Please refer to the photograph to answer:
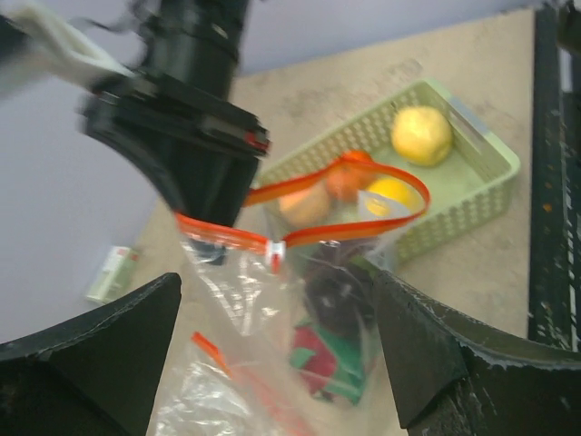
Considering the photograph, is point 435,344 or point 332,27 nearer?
point 435,344

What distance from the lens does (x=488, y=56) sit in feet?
1.847

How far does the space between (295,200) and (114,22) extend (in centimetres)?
57.1

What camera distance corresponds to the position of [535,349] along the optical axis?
71 millimetres

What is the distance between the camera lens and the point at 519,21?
57.2cm

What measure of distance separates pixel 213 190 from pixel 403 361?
162 mm

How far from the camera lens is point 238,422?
0.398 metres

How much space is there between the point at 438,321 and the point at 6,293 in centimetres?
70.8

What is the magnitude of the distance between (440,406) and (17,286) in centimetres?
71.1

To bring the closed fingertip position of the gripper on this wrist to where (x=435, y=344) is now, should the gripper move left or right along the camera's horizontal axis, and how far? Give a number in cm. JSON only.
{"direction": "right", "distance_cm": 4.3}

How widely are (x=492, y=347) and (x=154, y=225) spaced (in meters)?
0.746

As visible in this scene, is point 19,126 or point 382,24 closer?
point 19,126

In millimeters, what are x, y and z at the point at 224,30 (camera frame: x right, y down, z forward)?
(-42, -115, 211)

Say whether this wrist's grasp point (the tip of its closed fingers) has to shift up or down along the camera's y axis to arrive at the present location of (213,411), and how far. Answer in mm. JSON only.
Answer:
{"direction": "down", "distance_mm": 198}

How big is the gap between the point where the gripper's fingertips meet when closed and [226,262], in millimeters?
89

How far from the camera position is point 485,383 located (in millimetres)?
65

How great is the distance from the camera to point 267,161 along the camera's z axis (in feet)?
2.230

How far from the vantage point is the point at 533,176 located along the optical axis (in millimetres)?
429

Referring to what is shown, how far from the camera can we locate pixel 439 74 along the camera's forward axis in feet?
1.938

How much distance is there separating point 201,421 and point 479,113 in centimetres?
55.8

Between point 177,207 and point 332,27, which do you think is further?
point 332,27

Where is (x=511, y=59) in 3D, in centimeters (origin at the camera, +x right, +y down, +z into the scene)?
(33.5, -25.0, 53.9)

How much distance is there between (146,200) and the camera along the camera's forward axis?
780 millimetres

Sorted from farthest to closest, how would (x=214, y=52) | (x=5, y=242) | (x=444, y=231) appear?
(x=5, y=242) > (x=444, y=231) > (x=214, y=52)

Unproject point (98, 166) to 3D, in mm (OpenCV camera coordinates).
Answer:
(-388, -108, 691)

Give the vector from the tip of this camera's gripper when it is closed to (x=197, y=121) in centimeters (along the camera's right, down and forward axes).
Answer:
(-4.8, -8.3, 5.5)

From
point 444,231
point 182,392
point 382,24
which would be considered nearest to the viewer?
point 444,231
